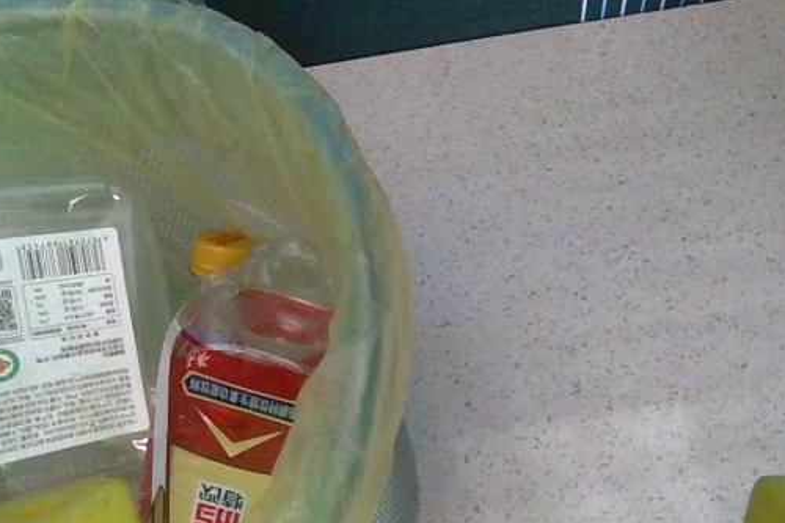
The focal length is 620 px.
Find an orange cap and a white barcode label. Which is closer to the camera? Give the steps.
Orange cap: pixel (219, 250), depth ≈ 29.4 cm
White barcode label: pixel (38, 305), depth ≈ 23.7 cm
Compare the depths: 23.7 < 29.4
Closer to the camera: white barcode label
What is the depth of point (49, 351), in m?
0.238
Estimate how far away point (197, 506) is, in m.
0.195
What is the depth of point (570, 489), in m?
0.386
